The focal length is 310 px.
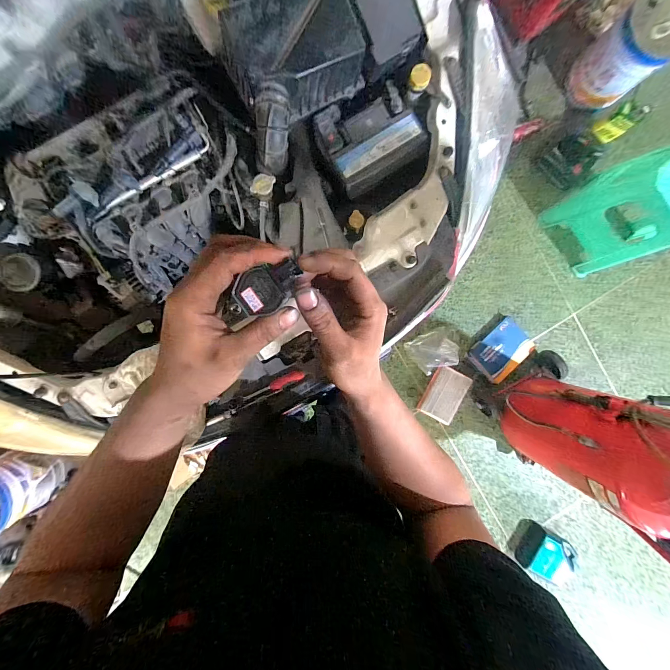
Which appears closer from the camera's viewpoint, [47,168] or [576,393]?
[47,168]

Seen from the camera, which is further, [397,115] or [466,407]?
[466,407]

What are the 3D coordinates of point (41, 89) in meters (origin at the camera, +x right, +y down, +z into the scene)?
(-0.766, -0.643, 0.798)

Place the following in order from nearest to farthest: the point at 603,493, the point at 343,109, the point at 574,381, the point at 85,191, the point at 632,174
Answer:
the point at 85,191, the point at 343,109, the point at 603,493, the point at 632,174, the point at 574,381

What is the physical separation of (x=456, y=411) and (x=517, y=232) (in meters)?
0.907

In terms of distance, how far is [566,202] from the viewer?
139.7 centimetres

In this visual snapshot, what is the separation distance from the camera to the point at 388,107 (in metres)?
0.740

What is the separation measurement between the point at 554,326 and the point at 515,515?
98.3 centimetres

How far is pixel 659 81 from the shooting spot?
1.503 meters

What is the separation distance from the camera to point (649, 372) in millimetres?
1568

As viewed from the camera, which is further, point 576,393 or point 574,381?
point 574,381

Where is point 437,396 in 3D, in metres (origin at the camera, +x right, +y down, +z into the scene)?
(0.492, 0.297, 1.468)

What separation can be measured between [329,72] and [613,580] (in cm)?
258.2

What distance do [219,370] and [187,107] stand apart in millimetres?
764

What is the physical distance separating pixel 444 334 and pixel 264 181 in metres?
1.069

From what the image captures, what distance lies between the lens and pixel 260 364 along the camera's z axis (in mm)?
751

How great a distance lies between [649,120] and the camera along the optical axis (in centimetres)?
142.9

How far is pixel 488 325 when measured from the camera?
4.782ft

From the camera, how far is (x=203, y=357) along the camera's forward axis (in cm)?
22.4

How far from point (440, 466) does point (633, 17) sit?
1.847 meters

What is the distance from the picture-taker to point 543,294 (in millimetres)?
1477

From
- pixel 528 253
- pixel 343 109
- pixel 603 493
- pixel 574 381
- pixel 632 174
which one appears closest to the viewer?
pixel 343 109

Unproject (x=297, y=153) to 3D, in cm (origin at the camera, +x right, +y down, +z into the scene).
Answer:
(-9.1, -44.7, 75.1)
